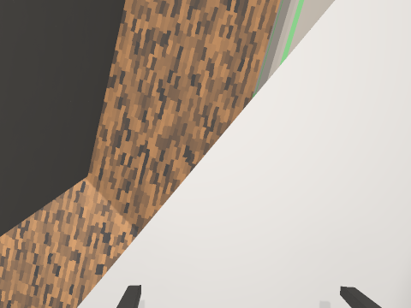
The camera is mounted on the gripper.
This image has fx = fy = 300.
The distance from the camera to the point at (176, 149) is 0.951 m.
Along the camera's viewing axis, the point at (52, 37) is 0.501 m out.
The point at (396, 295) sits 0.181 m from the camera.
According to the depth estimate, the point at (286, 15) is 0.156 m from the camera.
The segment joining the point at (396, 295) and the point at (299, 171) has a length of 0.095 m.
